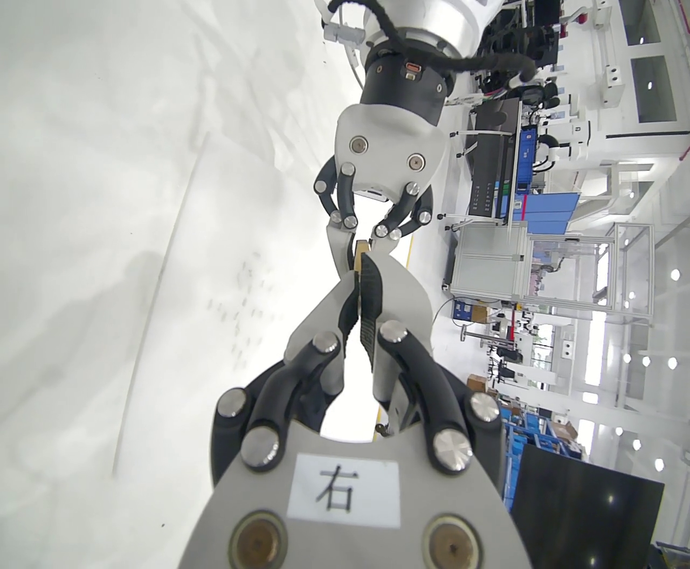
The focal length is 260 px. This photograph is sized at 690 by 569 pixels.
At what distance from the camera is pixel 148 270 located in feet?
0.633

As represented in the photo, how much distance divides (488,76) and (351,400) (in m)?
5.553

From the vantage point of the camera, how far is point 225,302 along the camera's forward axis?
0.800 feet

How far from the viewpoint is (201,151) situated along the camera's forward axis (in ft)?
0.713

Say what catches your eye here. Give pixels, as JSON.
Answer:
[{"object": "brass lock", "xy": [360, 250]}]

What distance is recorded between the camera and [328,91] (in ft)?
1.099

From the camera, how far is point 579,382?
16.549 ft

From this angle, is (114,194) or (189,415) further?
(189,415)

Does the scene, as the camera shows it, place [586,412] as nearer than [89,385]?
No

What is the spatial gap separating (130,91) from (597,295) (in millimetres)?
3969

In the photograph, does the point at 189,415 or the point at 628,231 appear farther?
the point at 628,231

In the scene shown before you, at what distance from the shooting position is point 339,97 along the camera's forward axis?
35.4 cm

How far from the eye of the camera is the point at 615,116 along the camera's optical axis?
5.082 meters

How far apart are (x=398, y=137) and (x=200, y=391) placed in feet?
0.890

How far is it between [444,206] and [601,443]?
222.26 inches

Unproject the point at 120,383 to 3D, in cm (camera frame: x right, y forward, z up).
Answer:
(-17.9, 18.1, -8.7)

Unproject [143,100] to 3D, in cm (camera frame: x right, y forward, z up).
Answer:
(-16.0, 18.0, 13.0)

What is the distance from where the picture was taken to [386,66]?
15.5 cm
